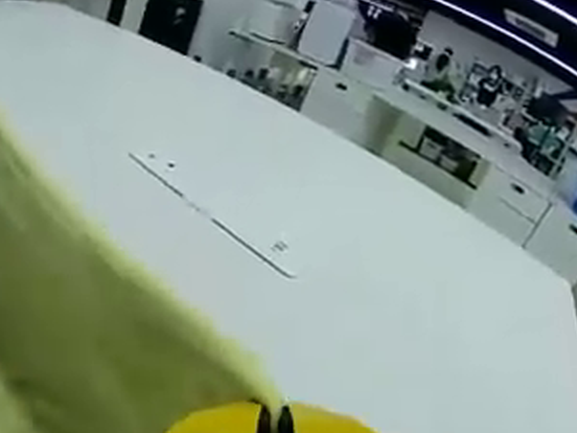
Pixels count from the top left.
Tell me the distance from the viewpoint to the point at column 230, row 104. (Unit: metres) 0.901 metres
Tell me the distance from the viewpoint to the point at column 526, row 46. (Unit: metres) 4.823 metres
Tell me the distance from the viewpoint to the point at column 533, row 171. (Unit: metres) 2.395 metres
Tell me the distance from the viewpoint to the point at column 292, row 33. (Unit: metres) 2.394 metres
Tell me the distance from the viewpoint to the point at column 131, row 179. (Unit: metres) 0.478 metres
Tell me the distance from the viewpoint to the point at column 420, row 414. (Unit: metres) 0.324 metres
